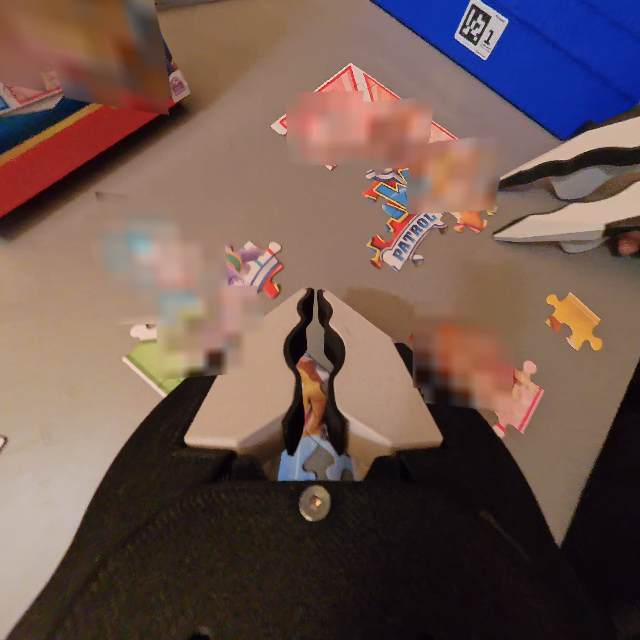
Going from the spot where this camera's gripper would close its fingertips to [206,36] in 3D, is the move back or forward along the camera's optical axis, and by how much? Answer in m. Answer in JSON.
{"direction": "forward", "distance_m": 0.099}

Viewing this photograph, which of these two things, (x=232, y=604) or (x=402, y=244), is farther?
(x=402, y=244)

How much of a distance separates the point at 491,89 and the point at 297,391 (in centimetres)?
37.8

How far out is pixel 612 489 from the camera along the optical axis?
18.4 centimetres

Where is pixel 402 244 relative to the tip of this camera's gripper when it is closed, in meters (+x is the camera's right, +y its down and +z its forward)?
(0.067, -0.047, 0.065)

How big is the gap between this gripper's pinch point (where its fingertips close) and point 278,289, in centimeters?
5.2

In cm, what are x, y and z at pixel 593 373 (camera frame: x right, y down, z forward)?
(21.1, 4.1, 20.7)

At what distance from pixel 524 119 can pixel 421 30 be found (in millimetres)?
143

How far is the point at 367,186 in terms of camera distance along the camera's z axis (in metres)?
0.229

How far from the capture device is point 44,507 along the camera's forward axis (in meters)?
0.145

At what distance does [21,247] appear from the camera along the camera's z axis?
0.593 feet

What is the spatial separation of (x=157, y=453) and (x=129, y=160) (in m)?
0.239

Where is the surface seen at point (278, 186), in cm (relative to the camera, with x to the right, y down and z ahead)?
(-3.3, -10.9, 21.8)

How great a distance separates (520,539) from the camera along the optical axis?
1.93 inches

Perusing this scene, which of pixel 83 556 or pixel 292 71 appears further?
pixel 292 71

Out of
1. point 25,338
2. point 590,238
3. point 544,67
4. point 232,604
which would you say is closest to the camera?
point 232,604

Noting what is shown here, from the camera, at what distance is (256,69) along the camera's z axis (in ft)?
0.816

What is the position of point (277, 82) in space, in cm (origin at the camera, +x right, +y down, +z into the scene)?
(-3.9, -21.9, 24.8)

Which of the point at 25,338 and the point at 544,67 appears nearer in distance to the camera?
the point at 25,338

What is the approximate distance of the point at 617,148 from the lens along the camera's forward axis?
18.7 centimetres

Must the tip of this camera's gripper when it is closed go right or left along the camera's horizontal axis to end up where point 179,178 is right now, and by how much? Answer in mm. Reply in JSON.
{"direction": "left", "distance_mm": 110}

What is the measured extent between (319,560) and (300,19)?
415 millimetres

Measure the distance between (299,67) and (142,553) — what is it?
351 millimetres

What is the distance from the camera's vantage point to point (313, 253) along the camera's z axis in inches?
8.13

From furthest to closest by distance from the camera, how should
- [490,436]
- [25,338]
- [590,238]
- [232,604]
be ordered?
[590,238]
[25,338]
[490,436]
[232,604]

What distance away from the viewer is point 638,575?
0.161 metres

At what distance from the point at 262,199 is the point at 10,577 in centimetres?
26.4
